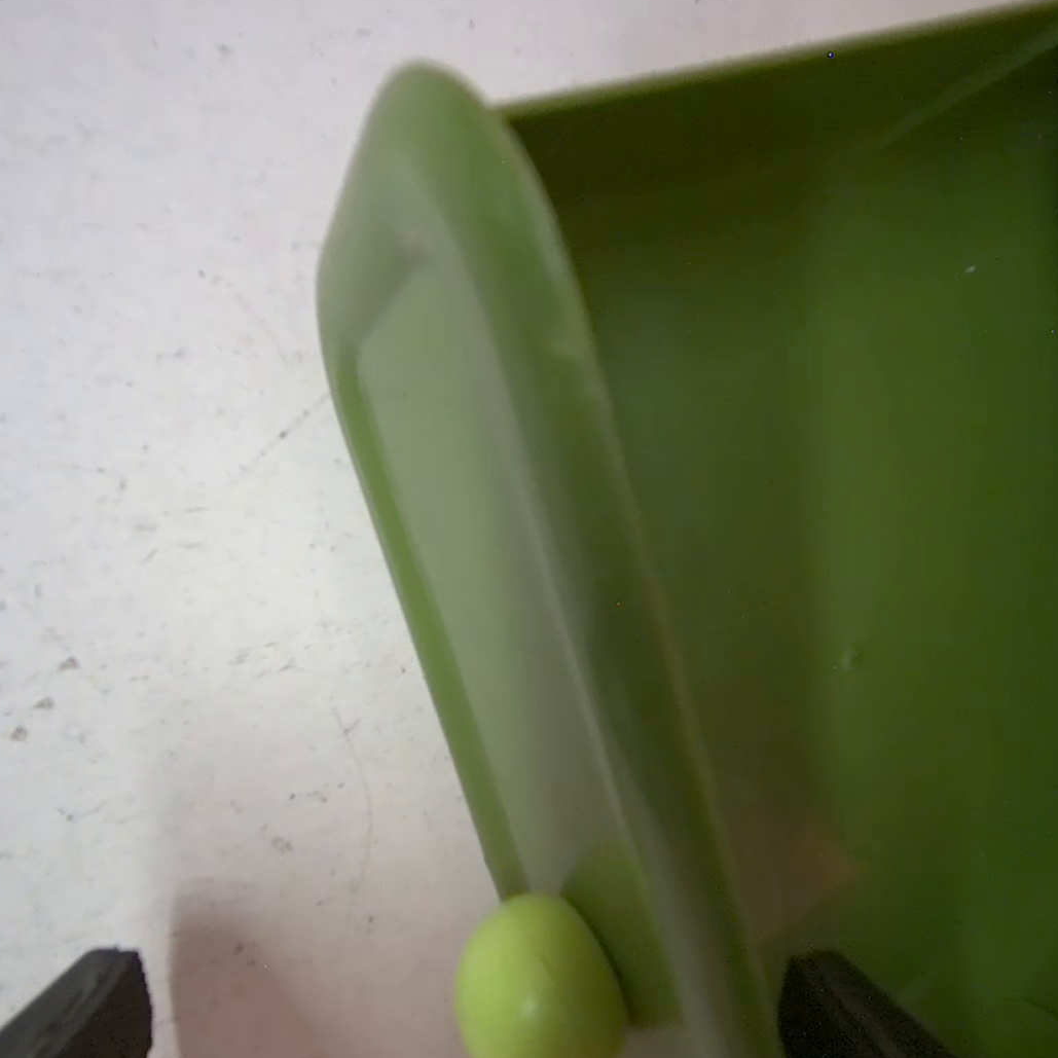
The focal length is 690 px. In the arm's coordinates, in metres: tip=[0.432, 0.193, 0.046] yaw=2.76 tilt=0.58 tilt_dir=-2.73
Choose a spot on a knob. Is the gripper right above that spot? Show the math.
Knob: at (536, 997)
Going straight down, the gripper lands at: (489, 995)
Error right in the image ≈ 0.003 m
Error up in the image ≈ 0.003 m
Image right, in the arm's axes = (cos(yaw), sin(yaw)) = (cos(2.76), sin(2.76)) = (-0.928, 0.372)
Image up, in the arm's axes = (-sin(yaw), cos(yaw)) = (-0.372, -0.928)
Move = error right · image right + error up · image up = 0.003 · (-0.928, 0.372) + 0.003 · (-0.372, -0.928) = (-0.004, -0.002) m
New position = tip + move = (0.432, 0.193) + (-0.004, -0.002) = (0.428, 0.191) m
Distance to move = √((-0.004)² + (-0.002)²) = 0.004 m
Lined up (within 0.02 m)? 0.004 < 0.02, so yes
